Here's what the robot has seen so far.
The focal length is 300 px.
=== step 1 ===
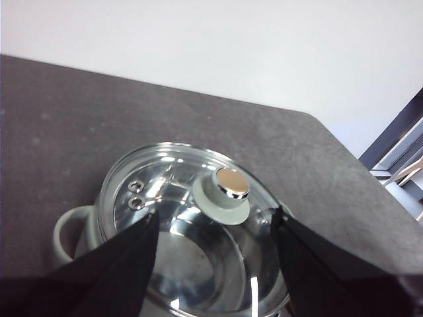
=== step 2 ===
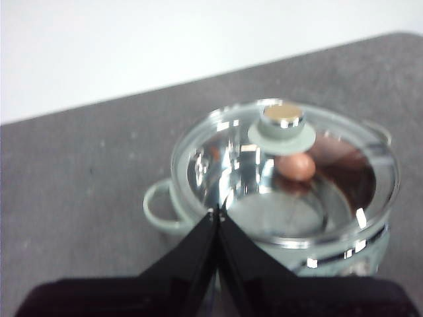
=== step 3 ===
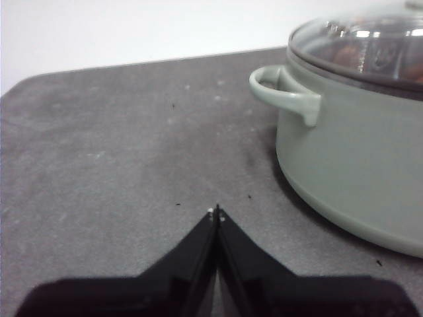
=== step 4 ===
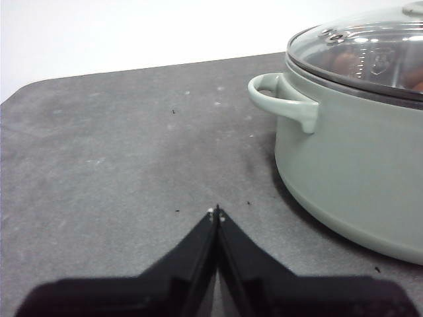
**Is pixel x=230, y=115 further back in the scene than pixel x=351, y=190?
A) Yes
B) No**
A

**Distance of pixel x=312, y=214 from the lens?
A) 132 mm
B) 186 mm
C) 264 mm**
C

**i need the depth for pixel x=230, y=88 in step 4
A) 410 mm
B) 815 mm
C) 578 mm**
C

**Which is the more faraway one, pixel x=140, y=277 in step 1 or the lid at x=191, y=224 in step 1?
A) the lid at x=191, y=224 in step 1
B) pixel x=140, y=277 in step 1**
A

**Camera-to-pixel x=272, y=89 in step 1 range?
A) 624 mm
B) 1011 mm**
B

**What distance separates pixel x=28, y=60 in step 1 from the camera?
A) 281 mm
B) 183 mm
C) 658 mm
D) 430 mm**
C

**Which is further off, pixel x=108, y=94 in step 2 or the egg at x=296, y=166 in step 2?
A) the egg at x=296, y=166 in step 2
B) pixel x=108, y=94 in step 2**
B

